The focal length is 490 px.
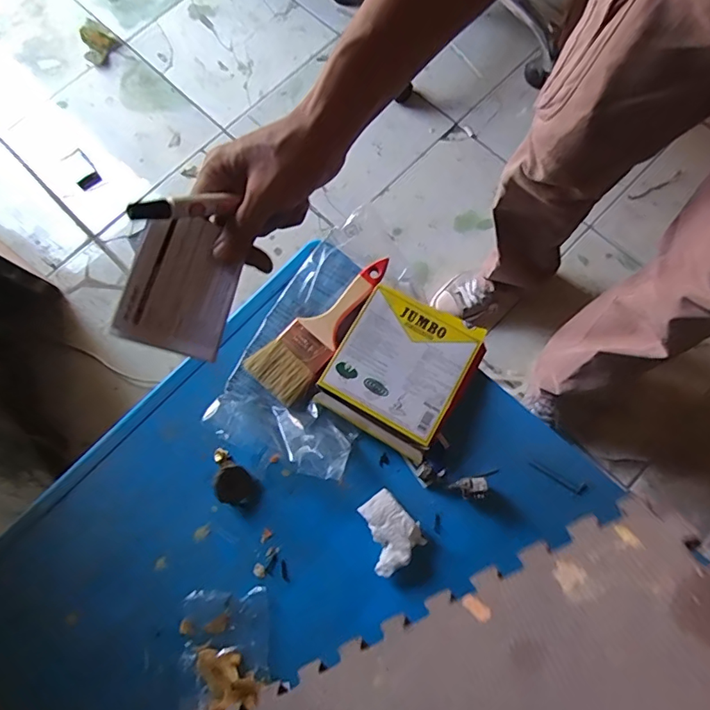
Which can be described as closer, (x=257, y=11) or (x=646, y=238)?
(x=646, y=238)

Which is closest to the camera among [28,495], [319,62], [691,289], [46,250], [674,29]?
[674,29]

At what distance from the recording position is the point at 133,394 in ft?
3.271

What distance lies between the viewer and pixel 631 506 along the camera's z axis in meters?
0.260

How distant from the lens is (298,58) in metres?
1.233

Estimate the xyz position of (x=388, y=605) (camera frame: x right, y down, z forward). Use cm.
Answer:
(3.4, 25.0, 49.1)

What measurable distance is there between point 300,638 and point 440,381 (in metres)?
0.297

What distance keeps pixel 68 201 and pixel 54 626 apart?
3.276ft

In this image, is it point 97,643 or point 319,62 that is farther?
point 319,62

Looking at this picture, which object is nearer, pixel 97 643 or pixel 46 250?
pixel 97 643

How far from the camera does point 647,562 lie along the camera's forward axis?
23.2 cm

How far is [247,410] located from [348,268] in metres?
0.208

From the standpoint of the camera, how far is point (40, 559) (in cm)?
51.2

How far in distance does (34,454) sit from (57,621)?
0.530m

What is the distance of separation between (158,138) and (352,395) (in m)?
1.003

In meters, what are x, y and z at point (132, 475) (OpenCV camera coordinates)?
(-0.246, 0.133, 0.541)

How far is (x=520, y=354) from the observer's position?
3.376 feet

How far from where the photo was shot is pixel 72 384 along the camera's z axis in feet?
3.334

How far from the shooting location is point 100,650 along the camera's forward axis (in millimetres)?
486

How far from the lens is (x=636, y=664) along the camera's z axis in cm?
20.4

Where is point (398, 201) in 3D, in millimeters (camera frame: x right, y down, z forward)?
(101, -353, 1127)

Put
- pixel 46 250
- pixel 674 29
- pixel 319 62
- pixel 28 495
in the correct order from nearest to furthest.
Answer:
pixel 674 29
pixel 28 495
pixel 46 250
pixel 319 62

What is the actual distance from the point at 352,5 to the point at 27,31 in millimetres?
865
